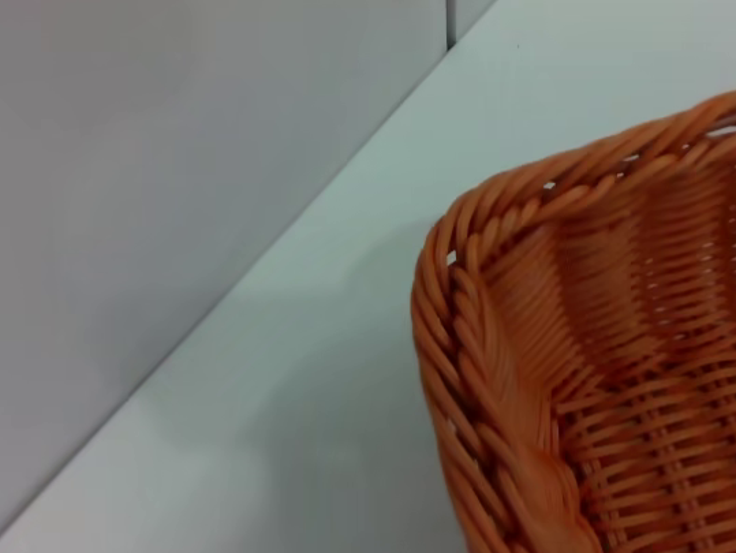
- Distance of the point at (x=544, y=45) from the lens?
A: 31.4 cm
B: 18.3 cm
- A
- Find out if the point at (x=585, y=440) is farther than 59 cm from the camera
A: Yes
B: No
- B
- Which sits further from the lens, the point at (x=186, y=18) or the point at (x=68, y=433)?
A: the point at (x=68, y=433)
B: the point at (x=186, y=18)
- A
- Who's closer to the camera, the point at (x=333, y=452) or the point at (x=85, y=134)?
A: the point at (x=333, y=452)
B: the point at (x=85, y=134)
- B
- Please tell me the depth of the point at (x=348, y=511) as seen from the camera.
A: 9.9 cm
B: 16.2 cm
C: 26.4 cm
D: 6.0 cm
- C
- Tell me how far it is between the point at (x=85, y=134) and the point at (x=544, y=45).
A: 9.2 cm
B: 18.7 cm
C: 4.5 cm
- B
